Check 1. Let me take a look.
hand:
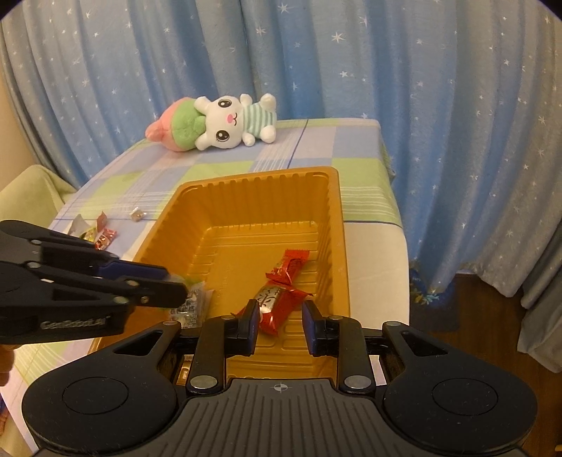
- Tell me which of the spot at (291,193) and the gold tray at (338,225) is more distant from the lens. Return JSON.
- {"estimate": "spot at (291,193)"}
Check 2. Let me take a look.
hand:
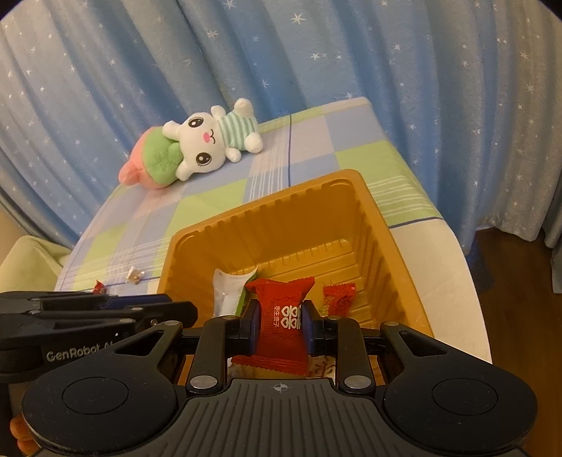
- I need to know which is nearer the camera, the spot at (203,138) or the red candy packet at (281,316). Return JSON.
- {"estimate": "red candy packet at (281,316)"}
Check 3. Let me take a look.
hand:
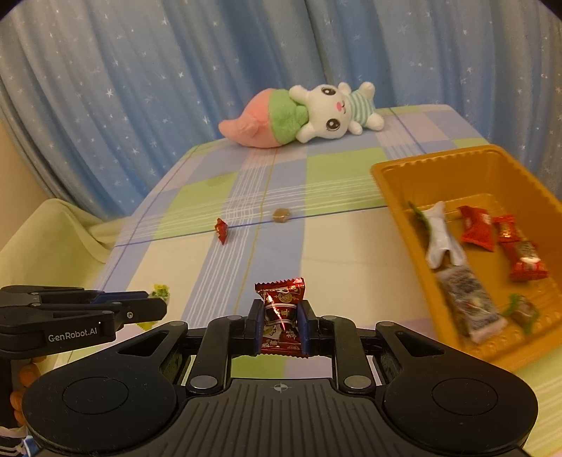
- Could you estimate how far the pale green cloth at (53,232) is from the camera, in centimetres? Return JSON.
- {"estimate_cm": 90.8}
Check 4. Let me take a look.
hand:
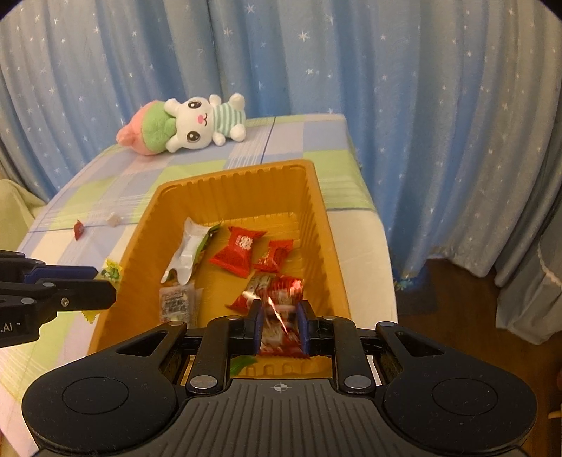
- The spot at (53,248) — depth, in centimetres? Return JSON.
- {"estimate_cm": 39.0}
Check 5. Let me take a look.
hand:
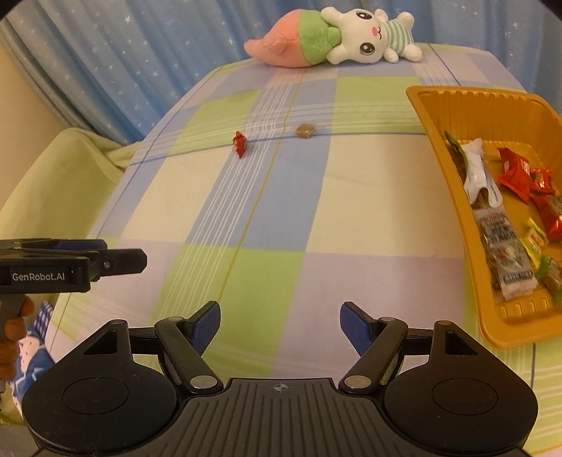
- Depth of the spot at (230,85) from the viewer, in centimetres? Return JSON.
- {"estimate_cm": 52.8}
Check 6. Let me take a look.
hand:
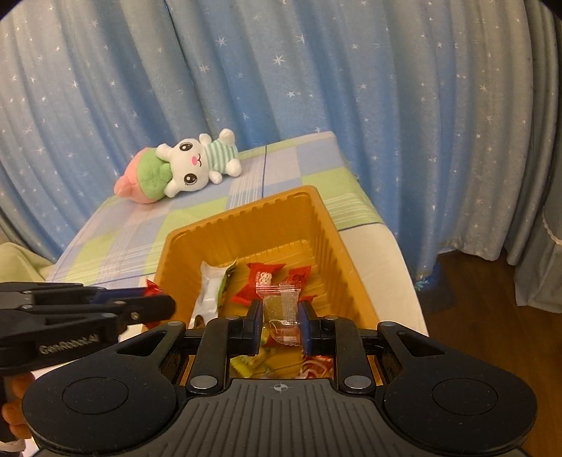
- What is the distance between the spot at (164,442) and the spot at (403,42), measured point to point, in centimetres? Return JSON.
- {"estimate_cm": 82.3}
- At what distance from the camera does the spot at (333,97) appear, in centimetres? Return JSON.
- {"estimate_cm": 66.5}
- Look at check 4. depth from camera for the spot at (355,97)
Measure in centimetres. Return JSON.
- {"estimate_cm": 66.5}
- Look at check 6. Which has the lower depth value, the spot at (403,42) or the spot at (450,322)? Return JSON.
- {"estimate": "spot at (403,42)"}
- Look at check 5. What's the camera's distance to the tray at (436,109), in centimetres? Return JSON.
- {"estimate_cm": 23.3}
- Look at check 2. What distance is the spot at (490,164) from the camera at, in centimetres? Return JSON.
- {"estimate_cm": 68.1}
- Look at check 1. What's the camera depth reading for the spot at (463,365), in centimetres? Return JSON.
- {"estimate_cm": 5.5}
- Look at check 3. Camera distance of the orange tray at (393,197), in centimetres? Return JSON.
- {"estimate_cm": 25.6}
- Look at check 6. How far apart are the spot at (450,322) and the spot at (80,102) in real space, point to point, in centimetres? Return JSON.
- {"estimate_cm": 159.9}
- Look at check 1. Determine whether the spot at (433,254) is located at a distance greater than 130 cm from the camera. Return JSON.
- {"estimate": false}
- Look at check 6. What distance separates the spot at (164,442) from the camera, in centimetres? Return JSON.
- {"estimate_cm": 3.6}
